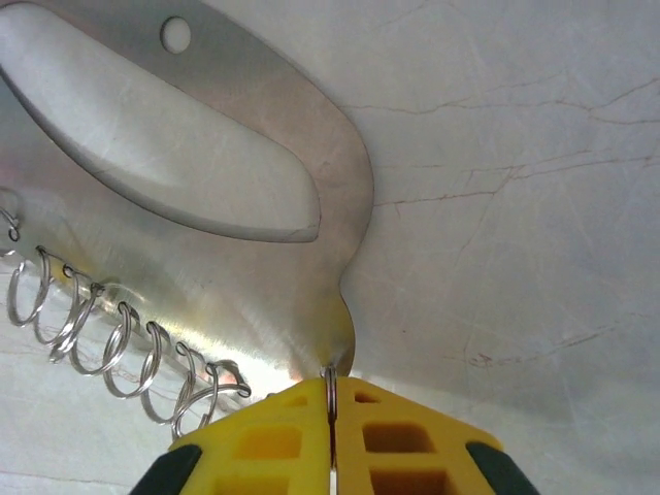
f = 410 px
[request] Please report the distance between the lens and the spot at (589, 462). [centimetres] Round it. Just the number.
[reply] 10
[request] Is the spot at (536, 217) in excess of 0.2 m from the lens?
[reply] no
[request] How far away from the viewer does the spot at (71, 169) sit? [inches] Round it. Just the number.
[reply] 4
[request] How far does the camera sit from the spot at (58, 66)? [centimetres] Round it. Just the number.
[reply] 11
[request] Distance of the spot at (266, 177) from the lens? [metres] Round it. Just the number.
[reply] 0.10
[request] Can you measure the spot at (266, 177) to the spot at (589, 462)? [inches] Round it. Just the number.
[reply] 4
